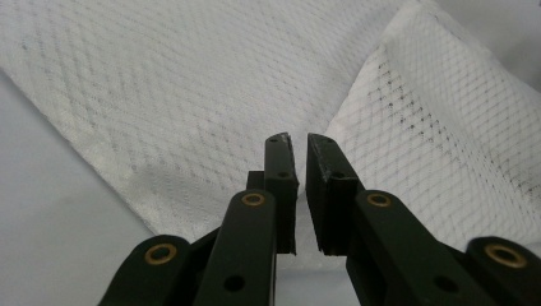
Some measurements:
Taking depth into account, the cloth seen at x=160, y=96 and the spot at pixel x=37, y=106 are 5.0 cm apart.
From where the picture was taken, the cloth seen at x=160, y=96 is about 13.7 cm away.
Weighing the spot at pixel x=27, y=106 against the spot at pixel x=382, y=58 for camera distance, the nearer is the spot at pixel x=27, y=106.
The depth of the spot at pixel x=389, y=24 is 20.5 cm.
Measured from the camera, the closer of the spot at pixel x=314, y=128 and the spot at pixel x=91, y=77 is the spot at pixel x=91, y=77.
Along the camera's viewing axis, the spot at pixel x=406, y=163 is 16.6 cm out.
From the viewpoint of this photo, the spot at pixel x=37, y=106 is 11.8 cm away.
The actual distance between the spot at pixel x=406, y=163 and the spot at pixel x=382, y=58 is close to 7.4 cm.
